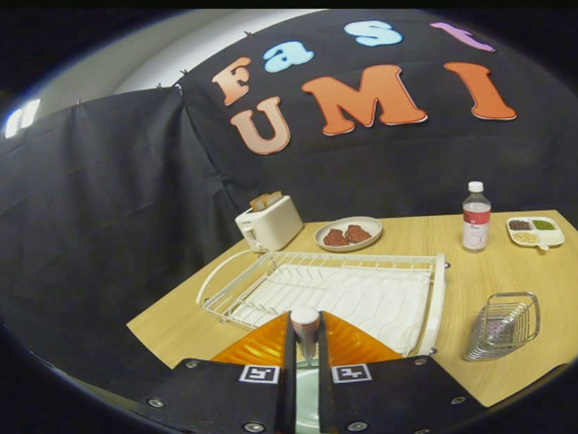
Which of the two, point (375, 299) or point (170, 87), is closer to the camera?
point (375, 299)

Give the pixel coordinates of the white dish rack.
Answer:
[328, 293]

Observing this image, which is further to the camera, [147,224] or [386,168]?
[147,224]

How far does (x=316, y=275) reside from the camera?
0.520 meters

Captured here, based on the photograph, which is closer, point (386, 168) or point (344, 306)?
point (344, 306)

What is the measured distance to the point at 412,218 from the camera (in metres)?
0.673

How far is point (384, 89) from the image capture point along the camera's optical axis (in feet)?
1.833

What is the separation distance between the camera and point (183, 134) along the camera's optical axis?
3.704ft

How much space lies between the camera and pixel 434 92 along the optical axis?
47.6 centimetres

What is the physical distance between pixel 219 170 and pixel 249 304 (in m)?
0.921

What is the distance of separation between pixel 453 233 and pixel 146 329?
2.923 ft

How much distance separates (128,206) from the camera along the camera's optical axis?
920mm

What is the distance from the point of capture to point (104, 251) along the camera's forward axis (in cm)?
80.8

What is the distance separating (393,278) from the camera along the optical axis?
16.17 inches

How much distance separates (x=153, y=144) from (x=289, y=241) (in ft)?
3.044

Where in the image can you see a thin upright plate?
[305, 328]

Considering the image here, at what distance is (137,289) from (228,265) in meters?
0.603

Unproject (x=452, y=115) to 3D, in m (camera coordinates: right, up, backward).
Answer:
(0.460, 0.350, -0.484)

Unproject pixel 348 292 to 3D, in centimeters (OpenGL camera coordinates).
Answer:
(11.7, -16.8, -42.3)
